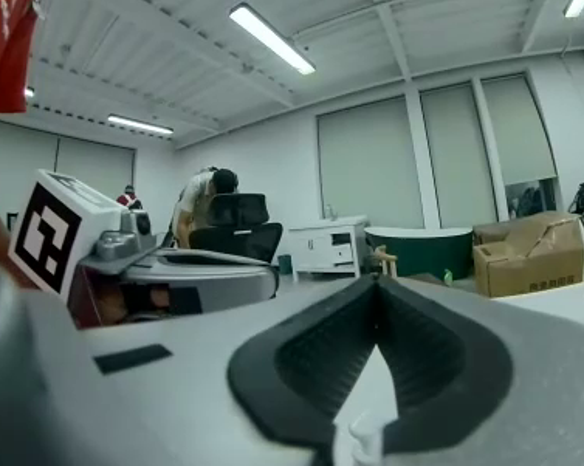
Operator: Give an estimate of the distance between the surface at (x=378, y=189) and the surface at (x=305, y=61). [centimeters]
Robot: about 203.1 centimeters
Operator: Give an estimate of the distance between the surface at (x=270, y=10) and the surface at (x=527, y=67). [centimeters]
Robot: about 341.0 centimeters
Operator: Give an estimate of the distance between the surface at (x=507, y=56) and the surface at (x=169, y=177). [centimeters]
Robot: about 732.0 centimeters
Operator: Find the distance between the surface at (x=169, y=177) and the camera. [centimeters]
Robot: about 593.5 centimeters
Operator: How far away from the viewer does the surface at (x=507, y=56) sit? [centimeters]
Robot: about 151.6 centimeters
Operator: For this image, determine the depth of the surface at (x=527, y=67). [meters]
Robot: about 1.487 meters
